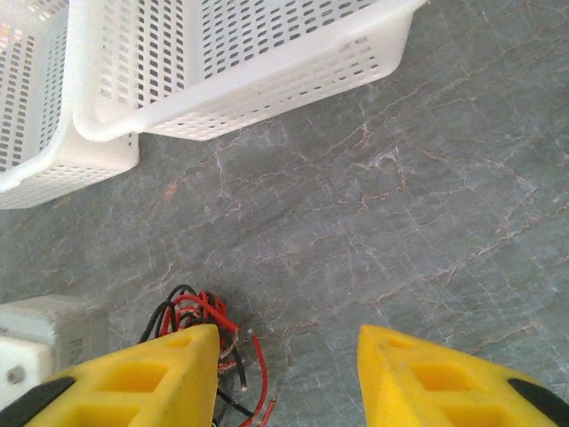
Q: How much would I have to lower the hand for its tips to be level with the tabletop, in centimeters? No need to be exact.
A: 16 cm
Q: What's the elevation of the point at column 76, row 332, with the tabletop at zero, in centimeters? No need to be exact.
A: 15 cm
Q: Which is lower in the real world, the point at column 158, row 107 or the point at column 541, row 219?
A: The point at column 541, row 219
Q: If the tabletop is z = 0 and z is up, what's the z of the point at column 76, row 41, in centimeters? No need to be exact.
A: 11 cm
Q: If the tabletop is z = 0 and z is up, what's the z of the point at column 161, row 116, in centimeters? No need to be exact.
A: 10 cm
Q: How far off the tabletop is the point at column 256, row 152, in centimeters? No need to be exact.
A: 0 cm
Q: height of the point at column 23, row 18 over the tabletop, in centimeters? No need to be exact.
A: 3 cm
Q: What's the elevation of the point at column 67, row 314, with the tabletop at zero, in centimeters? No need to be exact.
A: 16 cm
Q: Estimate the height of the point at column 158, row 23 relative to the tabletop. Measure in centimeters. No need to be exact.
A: 5 cm
